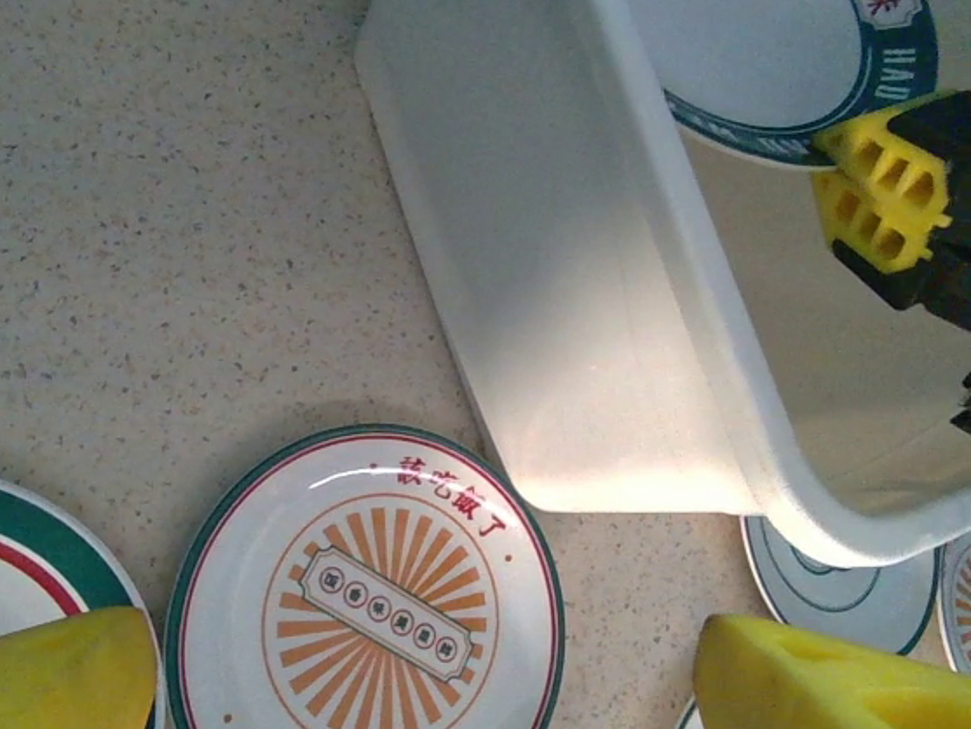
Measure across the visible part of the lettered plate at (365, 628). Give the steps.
True size: about 17.8 cm
Edge pixels: (168, 622), (562, 622)
Size in the image = 562 - 168 = 394 px
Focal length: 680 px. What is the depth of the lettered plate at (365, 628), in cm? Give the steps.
Distance from the camera = focal length * true size / size in the image = 680 * 17.8 / 394 = 30.7 cm
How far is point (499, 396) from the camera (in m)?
0.31
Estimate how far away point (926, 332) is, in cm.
27.3
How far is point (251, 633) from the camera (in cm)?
28.1
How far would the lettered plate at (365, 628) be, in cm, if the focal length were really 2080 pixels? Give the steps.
Distance from the camera = focal length * true size / size in the image = 2080 * 17.8 / 394 = 94.0 cm
